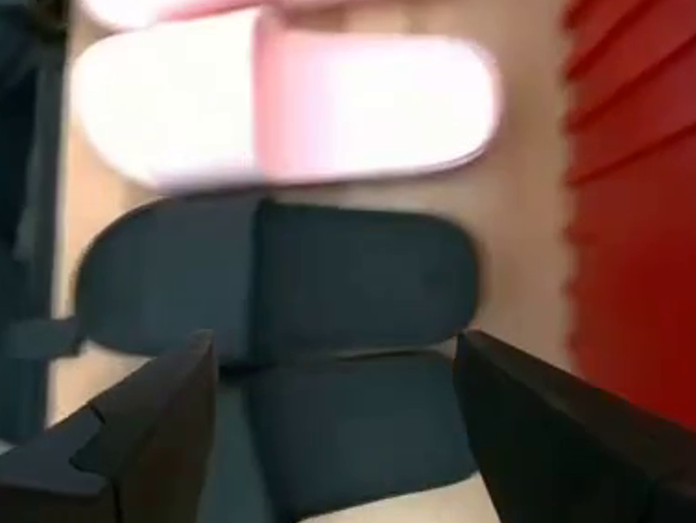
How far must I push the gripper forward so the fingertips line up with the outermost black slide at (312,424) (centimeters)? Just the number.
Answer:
16.9
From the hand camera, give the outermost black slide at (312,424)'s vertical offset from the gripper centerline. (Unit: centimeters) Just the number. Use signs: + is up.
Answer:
-14.2
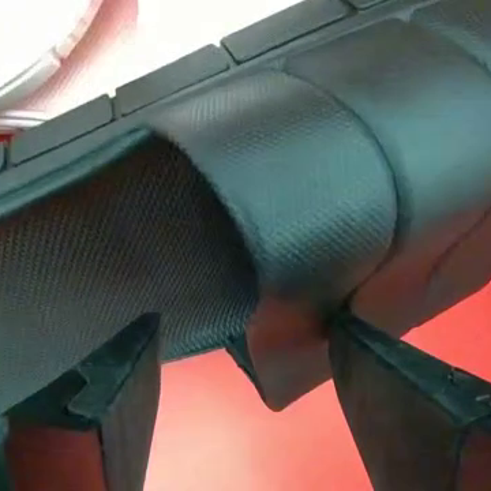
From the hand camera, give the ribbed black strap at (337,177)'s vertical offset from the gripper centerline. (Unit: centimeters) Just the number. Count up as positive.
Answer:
4.0
